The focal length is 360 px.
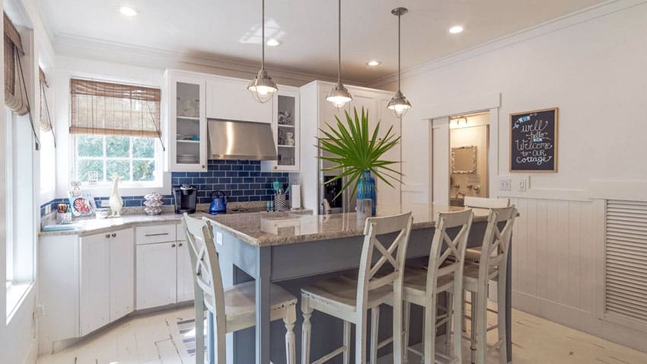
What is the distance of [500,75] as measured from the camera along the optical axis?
3684mm

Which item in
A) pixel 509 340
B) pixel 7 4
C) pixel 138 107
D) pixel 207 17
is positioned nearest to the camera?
pixel 7 4

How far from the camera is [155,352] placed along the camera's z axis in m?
2.78

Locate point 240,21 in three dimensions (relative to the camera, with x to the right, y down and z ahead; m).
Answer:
(-0.74, -1.41, 3.22)

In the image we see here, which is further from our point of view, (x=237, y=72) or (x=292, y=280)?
(x=237, y=72)

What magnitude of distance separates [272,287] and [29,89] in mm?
2192

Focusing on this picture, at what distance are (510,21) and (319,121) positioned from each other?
6.96 ft

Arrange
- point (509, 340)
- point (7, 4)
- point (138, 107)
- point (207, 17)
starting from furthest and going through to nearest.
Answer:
point (138, 107), point (207, 17), point (509, 340), point (7, 4)

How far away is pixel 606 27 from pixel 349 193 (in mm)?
2839

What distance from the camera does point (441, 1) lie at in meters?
2.86

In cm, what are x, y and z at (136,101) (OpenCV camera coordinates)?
(-200, -86, 390)

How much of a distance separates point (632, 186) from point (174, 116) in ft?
13.5

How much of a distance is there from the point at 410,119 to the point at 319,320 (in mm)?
3145

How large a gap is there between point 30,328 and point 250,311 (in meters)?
1.85

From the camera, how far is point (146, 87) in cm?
395

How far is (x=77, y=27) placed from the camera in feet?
11.0

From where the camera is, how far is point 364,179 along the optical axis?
232 centimetres

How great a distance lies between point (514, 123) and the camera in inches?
139

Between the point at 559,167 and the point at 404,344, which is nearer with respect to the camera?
the point at 404,344

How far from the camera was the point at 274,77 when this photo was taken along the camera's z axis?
185 inches

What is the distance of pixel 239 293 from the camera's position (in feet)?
6.19

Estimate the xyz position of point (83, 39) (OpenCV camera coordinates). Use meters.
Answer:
(-2.38, -1.41, 3.61)

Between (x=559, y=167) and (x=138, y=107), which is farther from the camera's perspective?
(x=138, y=107)
